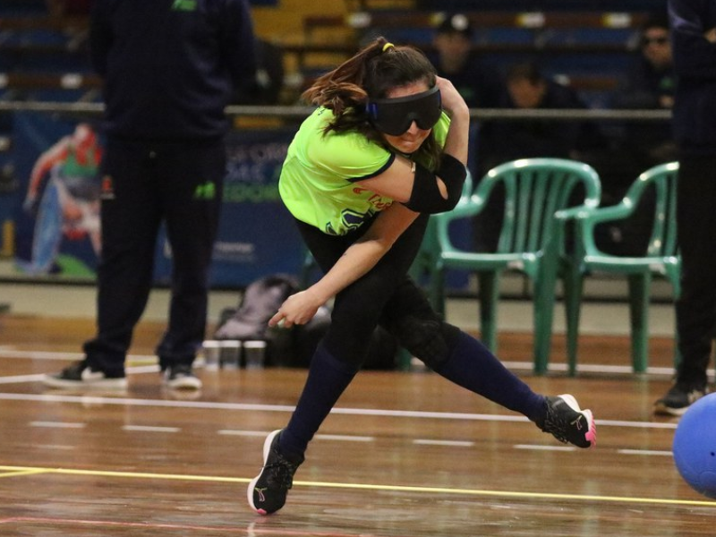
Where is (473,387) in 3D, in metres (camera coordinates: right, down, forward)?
(0.32, 0.33, 7.62)

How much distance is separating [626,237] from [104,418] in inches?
271

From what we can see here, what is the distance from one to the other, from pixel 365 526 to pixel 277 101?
1556 centimetres

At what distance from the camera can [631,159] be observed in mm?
17991

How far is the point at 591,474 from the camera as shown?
8625 mm

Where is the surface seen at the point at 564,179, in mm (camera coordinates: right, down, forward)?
(1253, -541, 16482)

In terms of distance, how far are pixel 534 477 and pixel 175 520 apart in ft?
6.12

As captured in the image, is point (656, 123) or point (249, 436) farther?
point (656, 123)

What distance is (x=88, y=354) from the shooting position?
1274cm

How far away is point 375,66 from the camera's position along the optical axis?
7231mm

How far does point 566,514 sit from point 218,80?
226 inches

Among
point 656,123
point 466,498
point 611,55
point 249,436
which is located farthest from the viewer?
point 611,55

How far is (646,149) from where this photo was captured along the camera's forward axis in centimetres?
1805

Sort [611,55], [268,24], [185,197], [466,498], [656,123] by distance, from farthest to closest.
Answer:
1. [268,24]
2. [611,55]
3. [656,123]
4. [185,197]
5. [466,498]

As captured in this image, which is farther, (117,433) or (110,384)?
(110,384)

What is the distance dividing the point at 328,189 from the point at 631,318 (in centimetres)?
730

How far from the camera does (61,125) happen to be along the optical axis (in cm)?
1953

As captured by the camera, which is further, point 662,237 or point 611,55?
point 611,55

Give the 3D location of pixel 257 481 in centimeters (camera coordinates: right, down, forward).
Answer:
(-27, 57, 724)

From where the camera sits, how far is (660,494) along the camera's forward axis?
7.99 metres

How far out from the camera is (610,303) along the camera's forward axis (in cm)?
1910

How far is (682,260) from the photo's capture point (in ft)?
36.9

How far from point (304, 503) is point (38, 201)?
12177 mm
